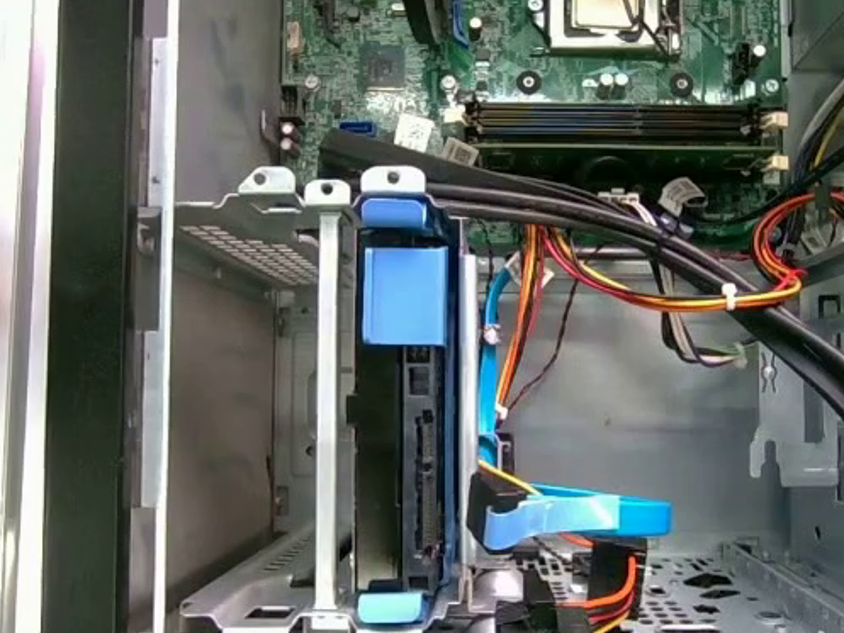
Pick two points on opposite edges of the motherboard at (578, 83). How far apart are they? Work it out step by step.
Real span: about 24.3 cm
Opposite edges: (282, 83), (782, 83)
Span in the image = 782 - 282 = 500 px
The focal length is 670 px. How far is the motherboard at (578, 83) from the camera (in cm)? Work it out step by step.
Depth = focal length * real span / span in the image = 670 * 24.3 / 500 = 32.6 cm
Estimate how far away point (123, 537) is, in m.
0.16
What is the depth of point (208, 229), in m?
0.21
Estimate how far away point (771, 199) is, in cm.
30.7
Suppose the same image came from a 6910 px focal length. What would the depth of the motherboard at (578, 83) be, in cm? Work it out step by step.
Depth = focal length * real span / span in the image = 6910 * 24.3 / 500 = 335.8 cm
